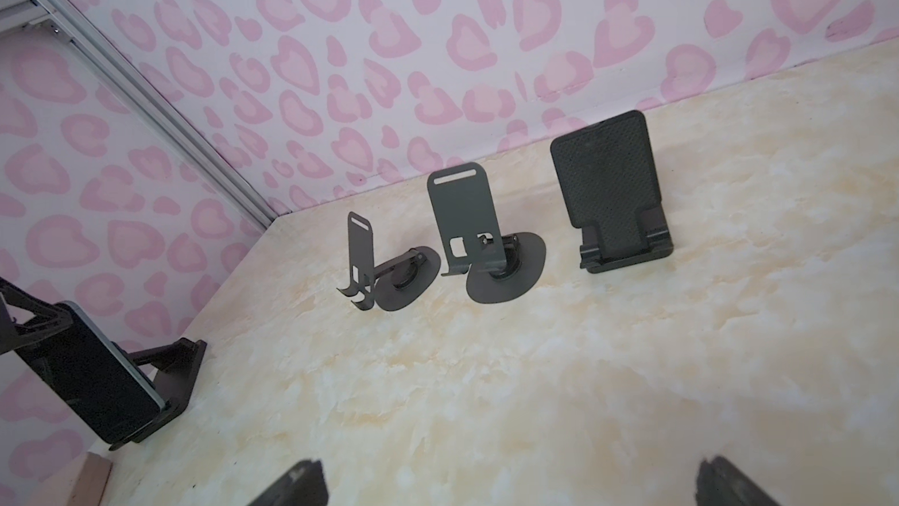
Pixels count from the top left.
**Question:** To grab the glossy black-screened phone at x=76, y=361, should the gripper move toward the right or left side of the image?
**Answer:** left

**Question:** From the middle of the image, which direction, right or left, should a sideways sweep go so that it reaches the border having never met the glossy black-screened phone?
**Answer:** right

